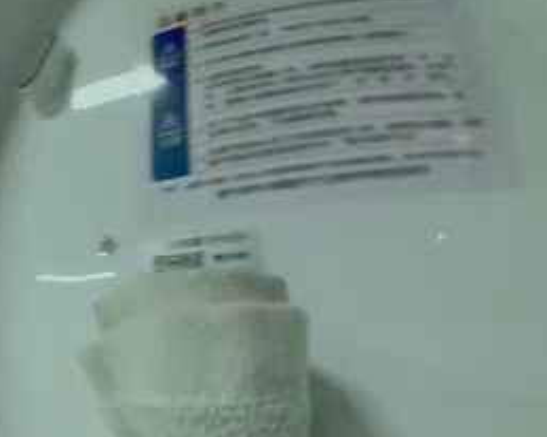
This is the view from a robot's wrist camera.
Out of the rolled cloth @ (218, 416) and point (486, 188), closest to the camera is the rolled cloth @ (218, 416).
The distance from the camera to point (216, 129) is 13.2 cm.
The estimated depth of point (319, 311) from the camera is 11.1 cm.
Between point (319, 311) and the rolled cloth @ (218, 416), the distance is 6.1 cm.
